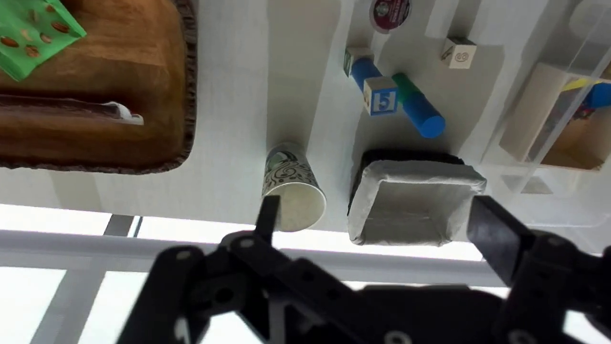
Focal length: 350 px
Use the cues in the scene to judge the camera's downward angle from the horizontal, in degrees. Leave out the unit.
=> 52
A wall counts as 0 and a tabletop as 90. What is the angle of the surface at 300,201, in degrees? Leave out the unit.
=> 70
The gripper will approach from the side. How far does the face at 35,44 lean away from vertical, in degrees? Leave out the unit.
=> 86
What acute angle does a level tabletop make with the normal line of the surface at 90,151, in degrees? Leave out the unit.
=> 38
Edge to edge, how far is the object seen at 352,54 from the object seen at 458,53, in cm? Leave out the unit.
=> 10.1
